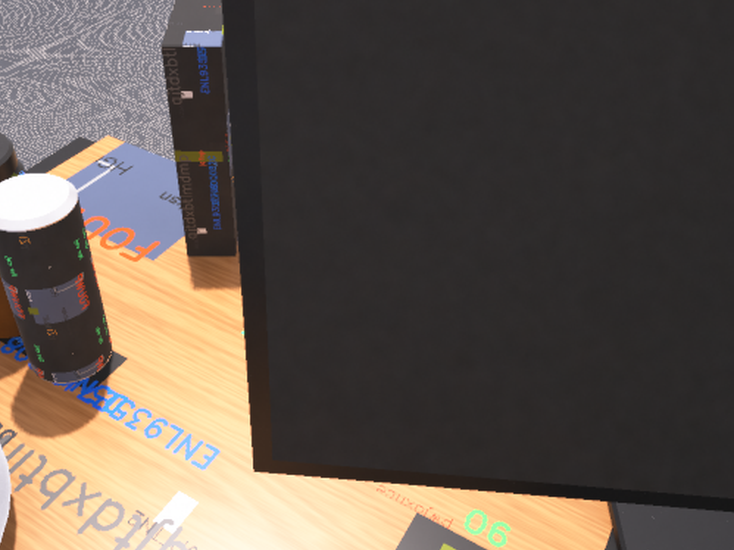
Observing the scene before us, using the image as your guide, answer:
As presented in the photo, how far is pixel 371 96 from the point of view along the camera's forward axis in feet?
0.722

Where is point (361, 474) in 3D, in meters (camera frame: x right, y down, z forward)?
(-0.003, 0.089, 0.345)

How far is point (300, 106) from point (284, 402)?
0.137 m

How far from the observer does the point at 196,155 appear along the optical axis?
20.96 inches

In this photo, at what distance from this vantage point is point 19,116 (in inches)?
86.07

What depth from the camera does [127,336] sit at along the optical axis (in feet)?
1.731

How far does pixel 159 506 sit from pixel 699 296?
31.0 centimetres

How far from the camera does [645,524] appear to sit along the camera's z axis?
43.3 cm

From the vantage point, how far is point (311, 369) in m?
0.300

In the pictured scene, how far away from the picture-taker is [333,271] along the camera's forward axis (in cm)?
26.5

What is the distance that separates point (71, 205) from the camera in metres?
0.422

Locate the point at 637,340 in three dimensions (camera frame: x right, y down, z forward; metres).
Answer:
(0.097, 0.023, 0.281)
